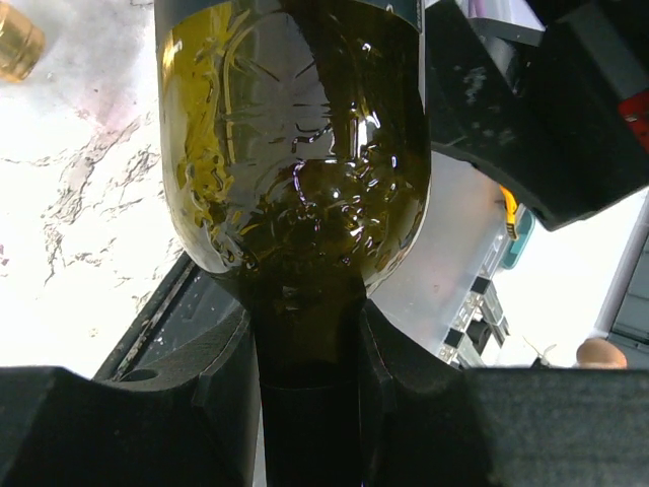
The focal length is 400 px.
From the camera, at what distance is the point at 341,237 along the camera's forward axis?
0.323ft

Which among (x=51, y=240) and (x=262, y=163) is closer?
(x=262, y=163)

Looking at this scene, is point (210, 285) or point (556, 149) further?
point (210, 285)

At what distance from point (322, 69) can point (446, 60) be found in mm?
83

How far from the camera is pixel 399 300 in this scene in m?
0.542

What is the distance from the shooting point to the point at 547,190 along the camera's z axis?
138 millimetres

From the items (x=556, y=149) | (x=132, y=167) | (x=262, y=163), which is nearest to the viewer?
(x=262, y=163)

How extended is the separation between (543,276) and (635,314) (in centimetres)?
43.4

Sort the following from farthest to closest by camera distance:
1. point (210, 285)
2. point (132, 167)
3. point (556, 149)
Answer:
point (210, 285) → point (132, 167) → point (556, 149)

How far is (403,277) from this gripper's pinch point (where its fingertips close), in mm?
400

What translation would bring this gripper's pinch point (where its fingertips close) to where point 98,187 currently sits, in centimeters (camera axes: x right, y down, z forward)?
(-13.0, -5.5, 8.6)

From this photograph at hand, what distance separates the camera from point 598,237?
2.085m

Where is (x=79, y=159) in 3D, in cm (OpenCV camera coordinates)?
(-14.1, -5.0, 22.4)

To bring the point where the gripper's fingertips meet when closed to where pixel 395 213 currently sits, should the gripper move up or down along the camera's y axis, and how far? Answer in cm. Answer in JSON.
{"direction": "up", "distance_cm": 2.8}

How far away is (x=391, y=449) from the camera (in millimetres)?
62

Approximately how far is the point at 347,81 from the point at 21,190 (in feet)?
0.675

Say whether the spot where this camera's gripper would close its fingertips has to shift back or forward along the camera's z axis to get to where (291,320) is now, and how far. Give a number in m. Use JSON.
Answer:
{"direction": "back", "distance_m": 0.044}

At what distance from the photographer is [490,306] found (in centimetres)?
76.7

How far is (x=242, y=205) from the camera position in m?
0.096

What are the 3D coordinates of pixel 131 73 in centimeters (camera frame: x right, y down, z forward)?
(-11.5, -10.3, 23.1)

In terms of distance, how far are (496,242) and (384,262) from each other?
72.2 cm

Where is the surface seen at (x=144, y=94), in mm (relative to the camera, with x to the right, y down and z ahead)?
(-111, -93, 239)

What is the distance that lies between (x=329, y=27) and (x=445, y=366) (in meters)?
0.075

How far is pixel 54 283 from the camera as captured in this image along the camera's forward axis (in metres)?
0.232

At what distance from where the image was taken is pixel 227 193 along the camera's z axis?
9.7cm

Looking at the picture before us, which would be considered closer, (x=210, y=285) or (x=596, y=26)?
(x=596, y=26)

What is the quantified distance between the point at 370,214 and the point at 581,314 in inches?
90.30
